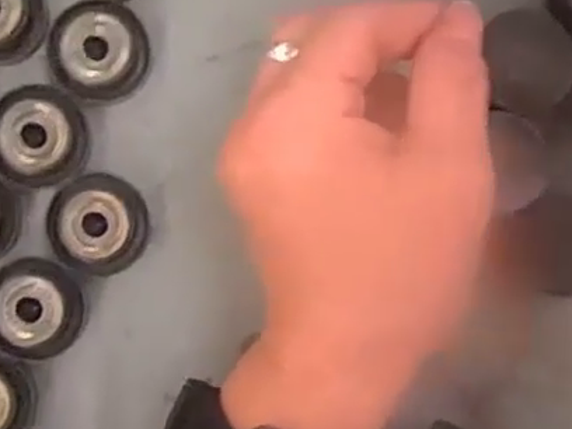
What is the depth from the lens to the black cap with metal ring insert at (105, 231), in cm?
26.9
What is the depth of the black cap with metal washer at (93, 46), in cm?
26.9
